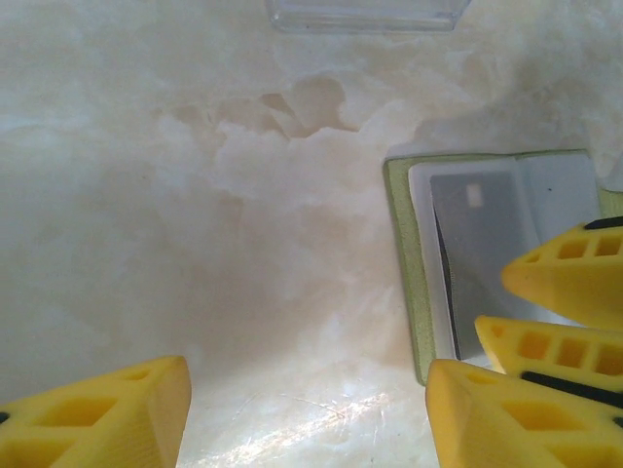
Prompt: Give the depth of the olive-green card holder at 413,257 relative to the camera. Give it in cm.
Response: Maybe 17.9 cm.

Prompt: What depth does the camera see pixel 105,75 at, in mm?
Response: About 135 mm from the camera.

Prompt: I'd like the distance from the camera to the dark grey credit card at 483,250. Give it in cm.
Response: Estimated at 18.8 cm.

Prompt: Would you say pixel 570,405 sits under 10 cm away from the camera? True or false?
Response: true

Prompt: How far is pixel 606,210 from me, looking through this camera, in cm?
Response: It's 24.4 cm away.

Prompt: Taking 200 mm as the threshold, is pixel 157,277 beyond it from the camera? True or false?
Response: false

